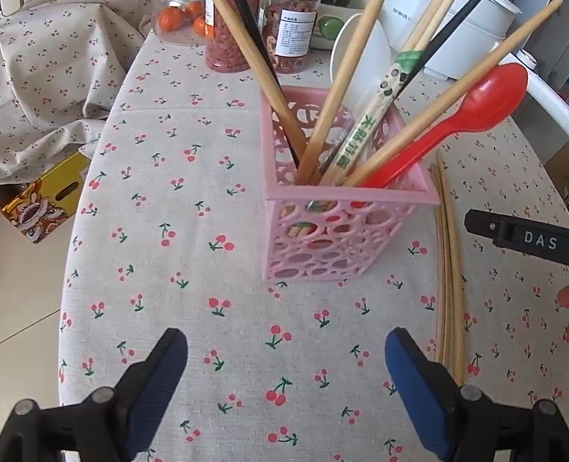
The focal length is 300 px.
Query: is the cherry-print tablecloth at (200,289) closer than 10 centimetres to the camera
(yes/no)
Result: no
Query: checking depth order, the red spoon at (469,112) or the surface at (48,136) nearer the camera?
Result: the red spoon at (469,112)
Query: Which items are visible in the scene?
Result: Pink container, sticks, red spoon, jars, patterned tablecloth, black gripper parts
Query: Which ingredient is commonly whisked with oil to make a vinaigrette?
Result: Vinegar
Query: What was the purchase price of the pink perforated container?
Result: The photo cannot show that.
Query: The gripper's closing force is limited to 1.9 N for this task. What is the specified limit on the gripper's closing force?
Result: 1.9 N
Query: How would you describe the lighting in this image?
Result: The scene is lit brightly and fairly evenly, with only soft shadows.
